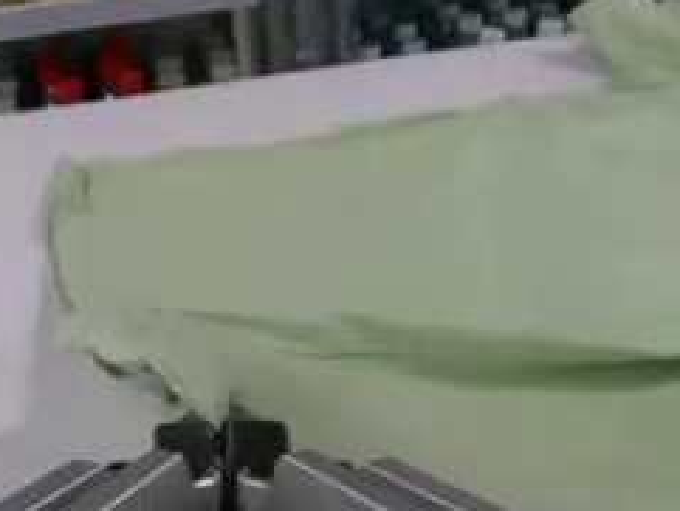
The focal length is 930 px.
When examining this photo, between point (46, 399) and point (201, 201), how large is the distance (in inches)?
6.02

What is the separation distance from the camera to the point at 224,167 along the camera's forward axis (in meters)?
0.497

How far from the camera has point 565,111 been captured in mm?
558

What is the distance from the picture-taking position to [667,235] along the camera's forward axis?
45.9 cm

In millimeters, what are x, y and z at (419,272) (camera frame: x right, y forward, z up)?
(33, 428, -7)

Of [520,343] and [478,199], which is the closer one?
[520,343]

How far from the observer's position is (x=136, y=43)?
50.29 inches

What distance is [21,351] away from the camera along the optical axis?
14.87 inches

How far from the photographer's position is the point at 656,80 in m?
0.607

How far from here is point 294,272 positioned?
0.426 metres

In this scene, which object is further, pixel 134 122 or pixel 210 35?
pixel 210 35

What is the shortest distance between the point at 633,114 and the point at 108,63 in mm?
788

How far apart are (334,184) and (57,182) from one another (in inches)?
5.75

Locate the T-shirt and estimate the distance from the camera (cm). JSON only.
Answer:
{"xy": [585, 244], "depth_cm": 45.2}

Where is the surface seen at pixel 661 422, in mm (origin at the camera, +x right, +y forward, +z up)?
(108, 352, -57)

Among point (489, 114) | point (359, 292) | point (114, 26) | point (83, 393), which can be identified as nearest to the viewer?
point (83, 393)

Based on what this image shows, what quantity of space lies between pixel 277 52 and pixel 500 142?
643 mm

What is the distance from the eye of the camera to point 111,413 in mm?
348
